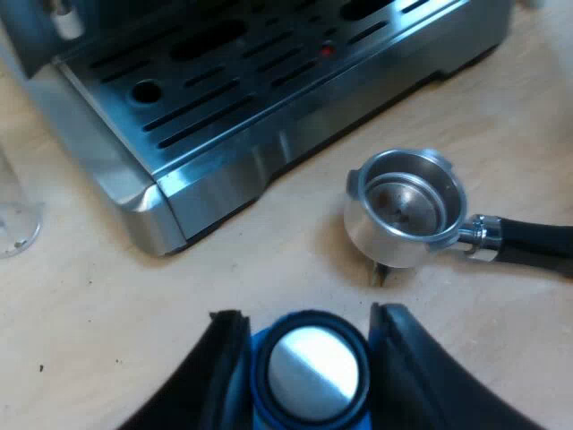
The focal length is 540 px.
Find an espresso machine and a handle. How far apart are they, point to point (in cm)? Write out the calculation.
Espresso machine: at (183, 102), depth ~ 32.0 cm
Handle: at (538, 245), depth ~ 30.9 cm
Gap across the image ~ 21.9 cm
Depth gap = 32.0 - 30.9 = 1.1 cm
Distance = sqrt(gap across the image**2 + depth gap**2) = sqrt(21.9**2 + 1.1**2) = 21.9 cm
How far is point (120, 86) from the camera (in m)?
0.32
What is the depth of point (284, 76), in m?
0.34
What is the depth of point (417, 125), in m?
0.40
